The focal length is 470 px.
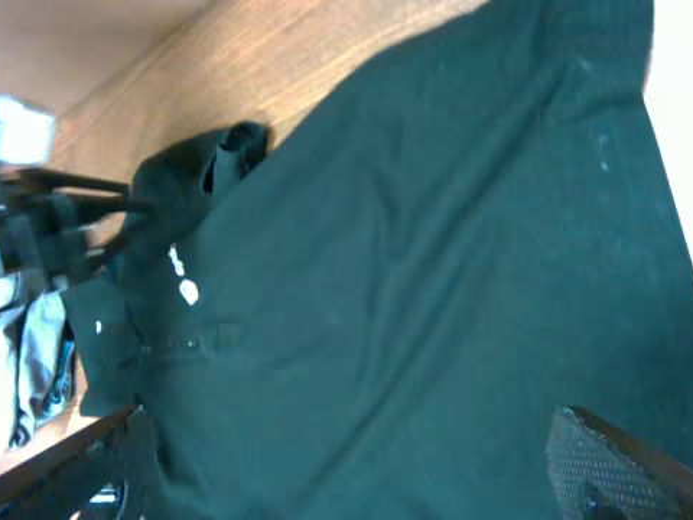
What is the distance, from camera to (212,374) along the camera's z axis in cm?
47.9

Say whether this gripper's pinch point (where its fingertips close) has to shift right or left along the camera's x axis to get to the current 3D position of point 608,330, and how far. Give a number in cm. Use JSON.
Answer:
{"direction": "right", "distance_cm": 16.4}

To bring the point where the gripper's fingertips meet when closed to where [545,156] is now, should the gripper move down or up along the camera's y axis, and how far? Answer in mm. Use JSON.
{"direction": "up", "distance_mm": 104}

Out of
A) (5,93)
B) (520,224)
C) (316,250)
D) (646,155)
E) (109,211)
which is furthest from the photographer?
(5,93)

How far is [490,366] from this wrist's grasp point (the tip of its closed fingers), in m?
0.260

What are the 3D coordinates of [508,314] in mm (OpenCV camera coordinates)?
(113, 38, 324)

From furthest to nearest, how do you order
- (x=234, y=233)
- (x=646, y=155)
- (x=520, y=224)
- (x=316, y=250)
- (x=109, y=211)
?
(x=234, y=233) → (x=316, y=250) → (x=109, y=211) → (x=520, y=224) → (x=646, y=155)

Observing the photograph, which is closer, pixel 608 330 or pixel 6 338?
pixel 608 330

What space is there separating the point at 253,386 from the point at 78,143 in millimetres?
418

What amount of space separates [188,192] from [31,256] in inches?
7.71

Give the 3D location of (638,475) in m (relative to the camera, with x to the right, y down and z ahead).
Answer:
(0.042, 0.031, 0.066)

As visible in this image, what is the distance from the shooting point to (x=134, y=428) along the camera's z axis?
8.7cm

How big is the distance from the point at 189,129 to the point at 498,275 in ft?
1.177

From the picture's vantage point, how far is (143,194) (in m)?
0.528

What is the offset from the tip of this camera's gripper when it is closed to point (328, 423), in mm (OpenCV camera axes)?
(-16, 106, 308)

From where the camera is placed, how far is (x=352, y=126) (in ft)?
1.292

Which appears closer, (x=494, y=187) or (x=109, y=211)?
(x=494, y=187)

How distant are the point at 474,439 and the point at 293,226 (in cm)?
23.1

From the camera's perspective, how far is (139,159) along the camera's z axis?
0.548 meters

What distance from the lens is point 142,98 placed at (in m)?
0.548

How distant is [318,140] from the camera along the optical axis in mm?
412

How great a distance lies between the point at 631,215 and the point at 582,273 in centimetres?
4.6

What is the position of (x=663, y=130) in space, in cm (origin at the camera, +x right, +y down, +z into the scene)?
(19.1, -7.8, 27.7)

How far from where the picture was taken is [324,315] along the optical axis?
1.335ft

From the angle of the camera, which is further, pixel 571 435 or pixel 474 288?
pixel 474 288

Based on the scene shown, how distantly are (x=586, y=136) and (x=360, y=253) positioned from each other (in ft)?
0.607

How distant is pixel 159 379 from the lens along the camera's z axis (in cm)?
52.3
